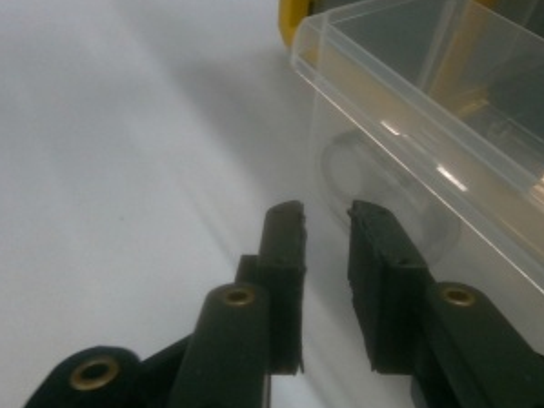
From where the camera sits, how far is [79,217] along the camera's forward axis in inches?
7.82

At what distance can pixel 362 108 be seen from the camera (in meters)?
0.119

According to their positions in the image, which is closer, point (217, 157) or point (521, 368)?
point (521, 368)

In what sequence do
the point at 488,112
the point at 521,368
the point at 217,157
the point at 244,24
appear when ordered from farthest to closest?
the point at 244,24
the point at 217,157
the point at 488,112
the point at 521,368

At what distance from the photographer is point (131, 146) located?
231 mm

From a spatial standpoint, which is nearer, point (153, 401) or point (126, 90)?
point (153, 401)

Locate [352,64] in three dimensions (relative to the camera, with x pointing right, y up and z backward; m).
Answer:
(0.024, 0.041, -0.116)

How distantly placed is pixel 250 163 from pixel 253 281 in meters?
0.154

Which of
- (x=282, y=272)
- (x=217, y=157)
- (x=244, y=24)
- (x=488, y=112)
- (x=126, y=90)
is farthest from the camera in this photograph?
(x=244, y=24)

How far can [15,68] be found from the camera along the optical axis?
0.897 feet

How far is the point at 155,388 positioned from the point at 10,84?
27.1 centimetres

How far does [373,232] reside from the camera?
87 millimetres

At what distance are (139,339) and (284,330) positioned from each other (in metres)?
0.105

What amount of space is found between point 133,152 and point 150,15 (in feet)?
0.522

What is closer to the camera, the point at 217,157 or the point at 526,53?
the point at 526,53

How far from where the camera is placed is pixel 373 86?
0.113m

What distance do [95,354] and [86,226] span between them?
0.148 metres

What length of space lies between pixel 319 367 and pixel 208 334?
11.0 cm

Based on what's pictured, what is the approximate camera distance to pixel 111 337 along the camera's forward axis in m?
0.162

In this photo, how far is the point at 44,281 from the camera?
176 mm

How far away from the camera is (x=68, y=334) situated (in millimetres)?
162

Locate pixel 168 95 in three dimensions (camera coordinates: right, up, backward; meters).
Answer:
(-0.068, 0.071, -0.263)

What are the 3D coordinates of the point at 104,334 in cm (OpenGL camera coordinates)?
(-6.8, -5.3, -16.3)
